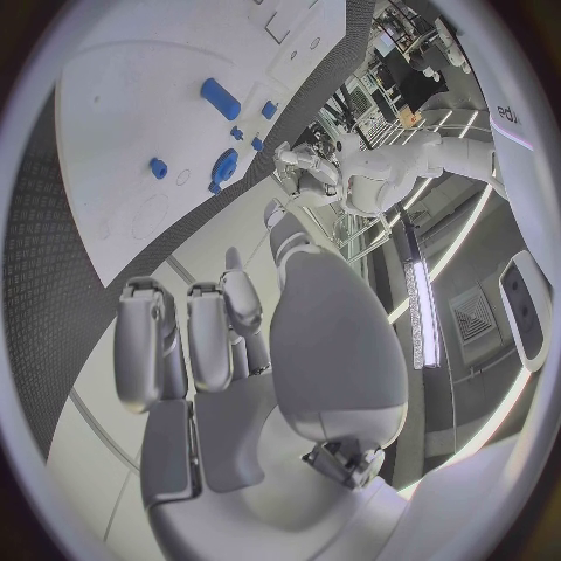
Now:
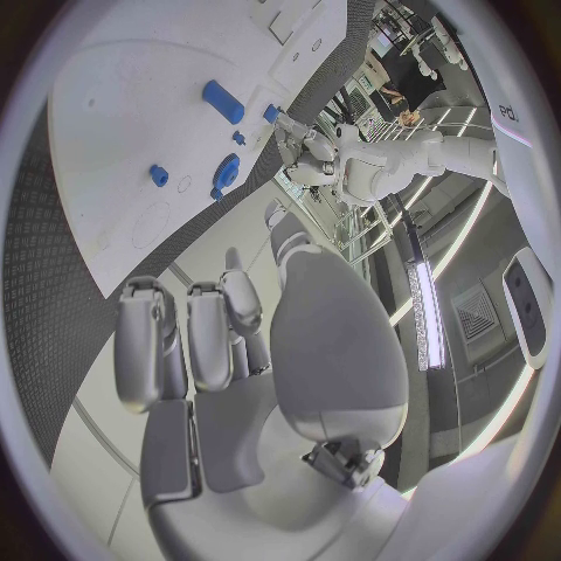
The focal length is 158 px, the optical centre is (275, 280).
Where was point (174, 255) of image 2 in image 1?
[172, 247]
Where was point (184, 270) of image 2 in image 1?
[182, 264]
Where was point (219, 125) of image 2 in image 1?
[217, 121]
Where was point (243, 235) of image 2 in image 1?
[242, 230]
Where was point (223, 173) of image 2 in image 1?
[221, 167]
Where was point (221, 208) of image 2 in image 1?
[219, 202]
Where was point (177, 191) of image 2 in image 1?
[175, 184]
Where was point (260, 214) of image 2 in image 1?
[258, 211]
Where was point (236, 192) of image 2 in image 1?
[235, 186]
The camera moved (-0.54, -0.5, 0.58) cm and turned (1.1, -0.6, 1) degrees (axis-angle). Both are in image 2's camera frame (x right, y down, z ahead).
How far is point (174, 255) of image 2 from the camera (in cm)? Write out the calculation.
In image 1: (172, 247)
Lens distortion: too large to triangulate
Depth ≈ 31.6 cm
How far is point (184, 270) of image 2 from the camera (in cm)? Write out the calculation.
In image 1: (182, 264)
Lens distortion: too large to triangulate
Depth ≈ 95.2 cm
